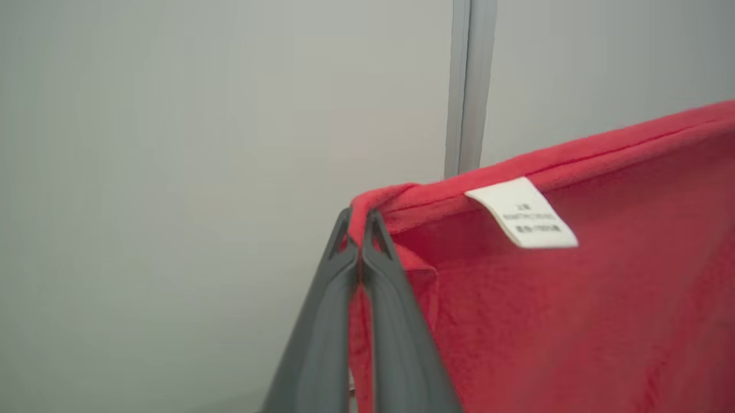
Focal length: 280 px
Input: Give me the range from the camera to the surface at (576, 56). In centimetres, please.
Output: Approximately 44.9 cm
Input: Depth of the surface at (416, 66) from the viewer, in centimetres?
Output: Approximately 40.4 cm
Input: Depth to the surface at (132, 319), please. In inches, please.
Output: Approximately 17.1 in
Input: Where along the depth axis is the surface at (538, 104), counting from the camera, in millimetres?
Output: Approximately 465 mm
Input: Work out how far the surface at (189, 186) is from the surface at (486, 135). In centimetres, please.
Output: Approximately 45.9 cm
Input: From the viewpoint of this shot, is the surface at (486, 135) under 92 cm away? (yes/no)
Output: Yes
